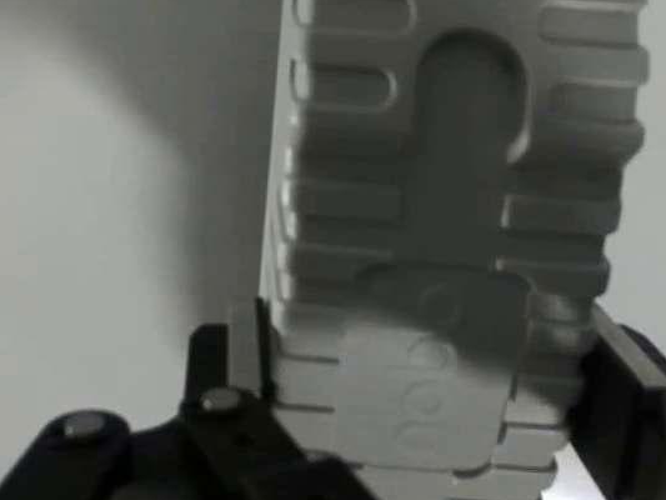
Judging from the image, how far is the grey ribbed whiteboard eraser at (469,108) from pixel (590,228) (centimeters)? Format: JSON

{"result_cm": 2.8}

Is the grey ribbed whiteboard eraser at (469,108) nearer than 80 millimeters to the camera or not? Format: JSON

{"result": false}

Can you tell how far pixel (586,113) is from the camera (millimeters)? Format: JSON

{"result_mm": 140}

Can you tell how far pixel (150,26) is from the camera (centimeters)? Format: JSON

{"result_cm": 23.7}

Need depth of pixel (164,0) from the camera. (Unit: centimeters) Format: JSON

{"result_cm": 23.5}

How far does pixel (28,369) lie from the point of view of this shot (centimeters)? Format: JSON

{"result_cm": 26.9}

